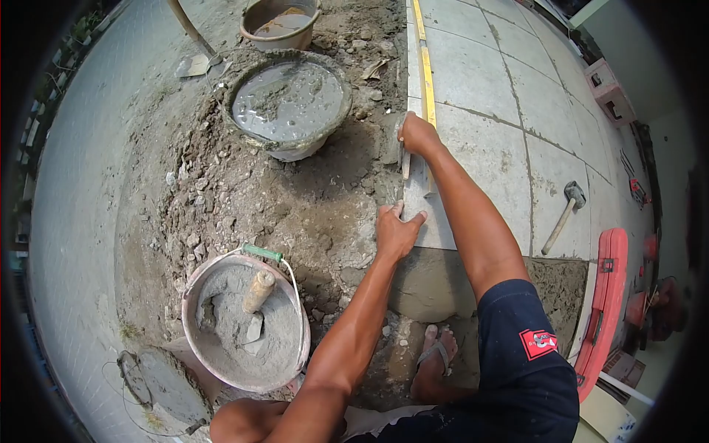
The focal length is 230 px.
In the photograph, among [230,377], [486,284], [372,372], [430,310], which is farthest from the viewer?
[372,372]

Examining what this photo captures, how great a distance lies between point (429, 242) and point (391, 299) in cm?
16.5

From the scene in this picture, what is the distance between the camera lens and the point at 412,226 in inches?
16.02

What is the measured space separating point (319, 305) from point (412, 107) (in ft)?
1.93

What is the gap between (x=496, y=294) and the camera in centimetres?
22.5

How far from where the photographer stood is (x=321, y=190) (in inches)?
23.46

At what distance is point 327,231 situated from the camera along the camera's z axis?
58.7 centimetres

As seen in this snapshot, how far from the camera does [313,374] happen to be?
0.903 ft

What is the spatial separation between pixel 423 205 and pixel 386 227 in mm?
147

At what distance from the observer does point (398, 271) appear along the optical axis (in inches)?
20.30

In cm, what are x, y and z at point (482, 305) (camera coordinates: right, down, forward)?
(15.6, 10.3, 24.0)

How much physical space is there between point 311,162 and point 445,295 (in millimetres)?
499

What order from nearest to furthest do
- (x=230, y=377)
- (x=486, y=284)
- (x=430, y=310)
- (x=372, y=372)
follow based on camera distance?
(x=486, y=284) → (x=230, y=377) → (x=430, y=310) → (x=372, y=372)

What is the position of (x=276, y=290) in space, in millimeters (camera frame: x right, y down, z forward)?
(-150, 126, 391)

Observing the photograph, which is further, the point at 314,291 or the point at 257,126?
the point at 314,291

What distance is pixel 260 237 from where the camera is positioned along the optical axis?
575 millimetres

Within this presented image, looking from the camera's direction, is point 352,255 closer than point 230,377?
No

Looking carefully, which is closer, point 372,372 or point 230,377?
point 230,377

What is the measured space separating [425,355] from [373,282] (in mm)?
334

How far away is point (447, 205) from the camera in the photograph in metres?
0.34

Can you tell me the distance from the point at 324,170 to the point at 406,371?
2.035 ft

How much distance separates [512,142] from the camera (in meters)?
0.54

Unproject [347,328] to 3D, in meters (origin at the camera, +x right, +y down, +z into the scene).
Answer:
(-0.015, 0.160, 0.320)
